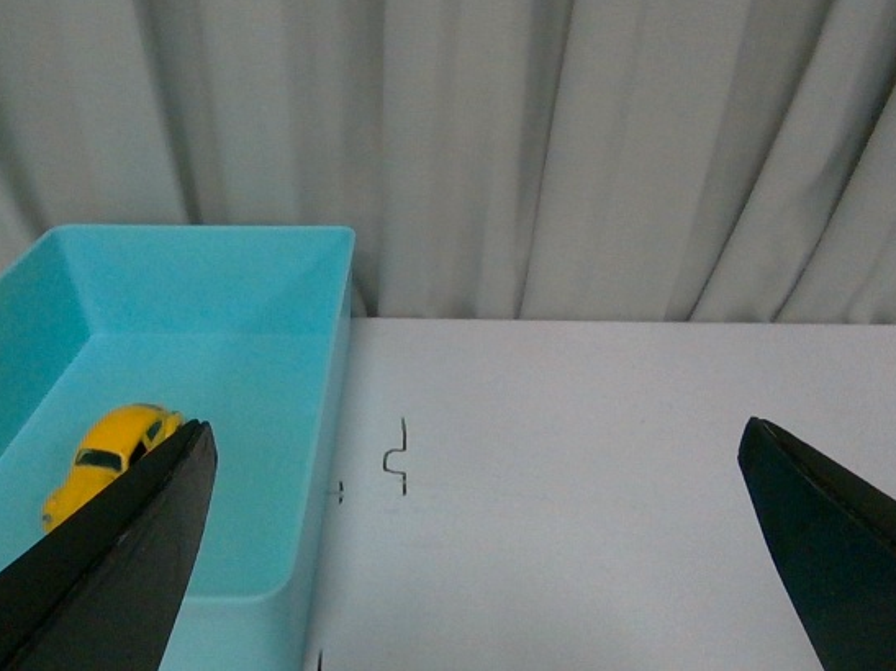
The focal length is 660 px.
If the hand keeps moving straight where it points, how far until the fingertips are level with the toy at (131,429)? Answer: I'd say 0.217 m.
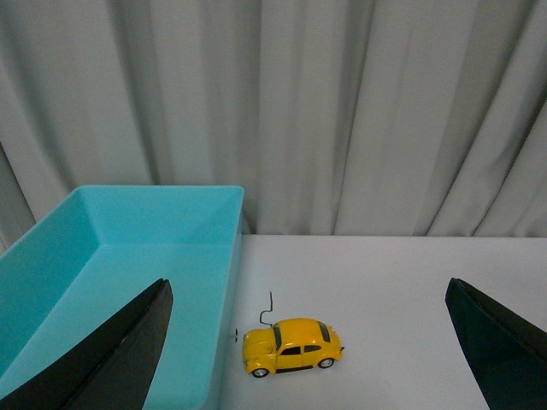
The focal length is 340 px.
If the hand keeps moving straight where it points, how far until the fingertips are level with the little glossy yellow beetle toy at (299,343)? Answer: I'd say 0.150 m.
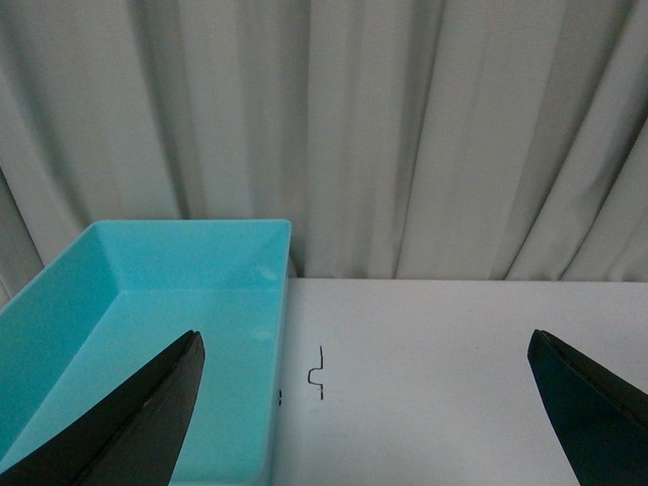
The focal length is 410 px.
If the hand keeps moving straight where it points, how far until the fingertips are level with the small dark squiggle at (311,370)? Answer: I'd say 0.228 m.
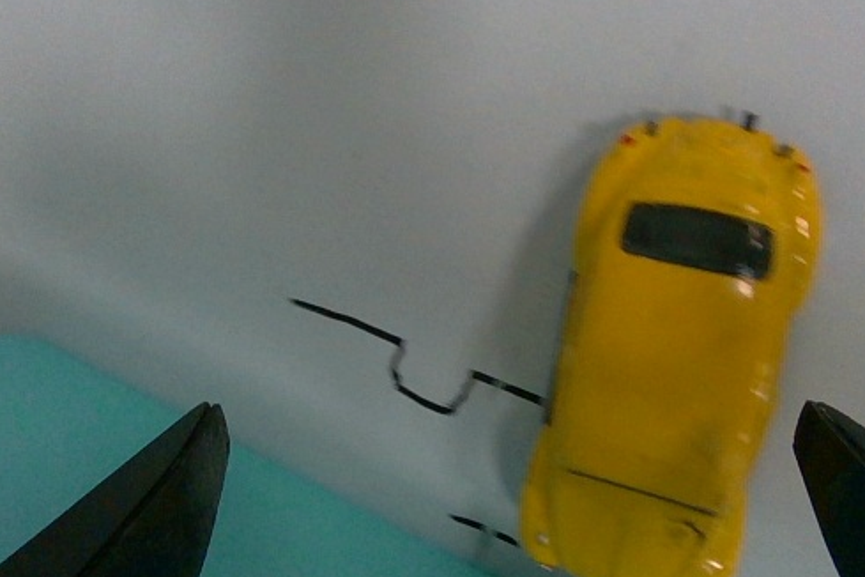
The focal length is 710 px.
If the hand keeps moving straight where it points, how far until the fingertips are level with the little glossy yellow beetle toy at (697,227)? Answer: I'd say 0.038 m.
